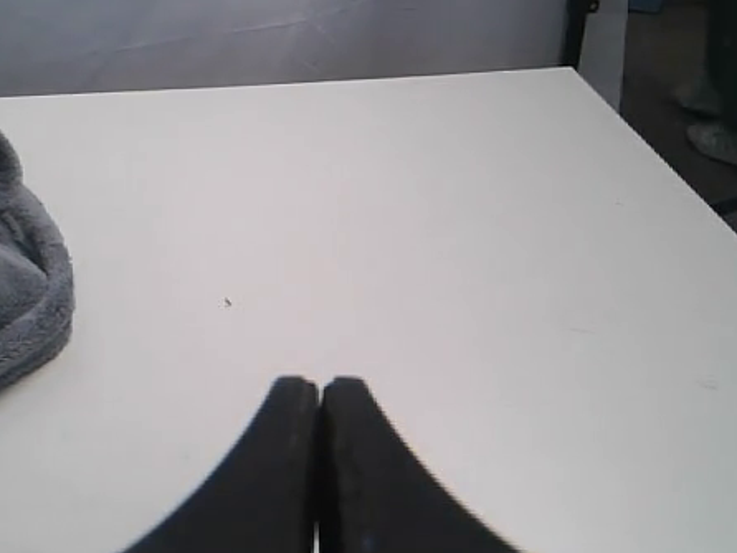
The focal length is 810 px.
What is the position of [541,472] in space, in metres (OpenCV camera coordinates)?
(0.072, 0.082, 0.351)

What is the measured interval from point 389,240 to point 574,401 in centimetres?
15.5

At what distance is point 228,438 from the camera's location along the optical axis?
35.5cm

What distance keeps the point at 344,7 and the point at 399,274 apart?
73.1cm

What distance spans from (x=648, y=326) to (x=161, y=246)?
27.3 cm

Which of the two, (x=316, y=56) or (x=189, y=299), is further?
(x=316, y=56)

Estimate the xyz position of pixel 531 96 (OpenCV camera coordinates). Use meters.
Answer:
(0.134, -0.149, 0.680)

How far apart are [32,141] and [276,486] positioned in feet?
1.834

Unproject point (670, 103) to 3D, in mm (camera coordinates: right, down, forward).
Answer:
(991, -575, 2772)

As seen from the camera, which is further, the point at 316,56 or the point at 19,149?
the point at 316,56

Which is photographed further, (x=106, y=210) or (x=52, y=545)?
(x=106, y=210)

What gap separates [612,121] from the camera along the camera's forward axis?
646 millimetres

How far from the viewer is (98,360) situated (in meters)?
0.390

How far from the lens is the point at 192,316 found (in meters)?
0.422

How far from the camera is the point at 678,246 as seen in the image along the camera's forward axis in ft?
1.642

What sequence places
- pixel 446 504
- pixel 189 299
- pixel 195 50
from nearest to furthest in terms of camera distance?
pixel 446 504 → pixel 189 299 → pixel 195 50

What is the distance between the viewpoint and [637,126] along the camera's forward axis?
2.619 metres

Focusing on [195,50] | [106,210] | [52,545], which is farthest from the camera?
[195,50]

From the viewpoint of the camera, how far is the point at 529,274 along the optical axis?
0.469 meters

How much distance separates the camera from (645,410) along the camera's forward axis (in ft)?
1.262

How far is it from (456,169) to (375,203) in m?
0.076

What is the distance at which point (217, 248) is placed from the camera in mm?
475

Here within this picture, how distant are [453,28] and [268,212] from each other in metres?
0.720
